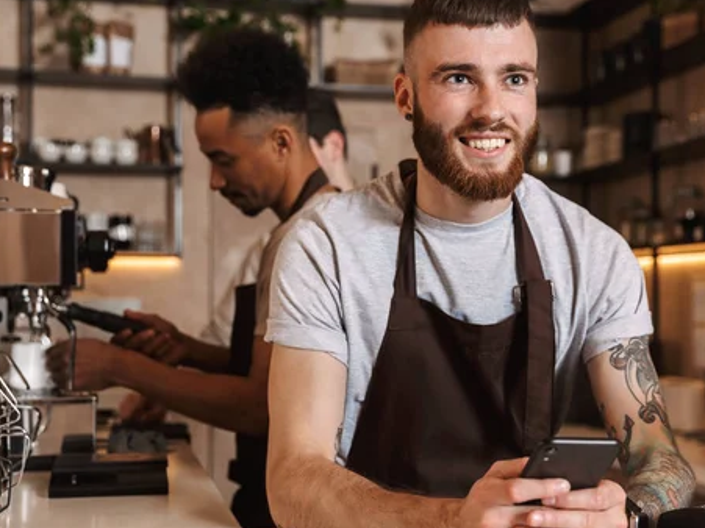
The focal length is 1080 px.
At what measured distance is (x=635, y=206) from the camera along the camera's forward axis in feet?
16.9

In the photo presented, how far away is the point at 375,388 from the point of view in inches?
63.2

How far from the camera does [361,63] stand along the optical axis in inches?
222

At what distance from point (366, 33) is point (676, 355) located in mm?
2352

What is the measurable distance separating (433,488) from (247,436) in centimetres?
96

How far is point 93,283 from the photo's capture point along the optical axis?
556 cm

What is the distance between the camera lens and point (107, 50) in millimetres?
5388

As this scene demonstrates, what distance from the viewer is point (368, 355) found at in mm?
1598

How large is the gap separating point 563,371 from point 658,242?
3.35 m

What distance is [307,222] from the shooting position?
1.66 m

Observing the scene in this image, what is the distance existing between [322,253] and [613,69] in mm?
4175

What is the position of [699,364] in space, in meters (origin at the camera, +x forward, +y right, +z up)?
(4.76, 1.54, -0.45)

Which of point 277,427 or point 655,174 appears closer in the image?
point 277,427

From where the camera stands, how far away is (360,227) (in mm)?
1646

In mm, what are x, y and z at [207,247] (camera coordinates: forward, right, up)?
(5654, -757, 85)

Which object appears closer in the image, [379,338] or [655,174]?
[379,338]

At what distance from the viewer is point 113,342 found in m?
2.54

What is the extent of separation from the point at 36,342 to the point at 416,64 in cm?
98

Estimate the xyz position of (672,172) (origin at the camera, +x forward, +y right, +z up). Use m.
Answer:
(5.09, 1.52, 0.43)

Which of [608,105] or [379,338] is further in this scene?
[608,105]

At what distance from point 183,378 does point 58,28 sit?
12.1ft
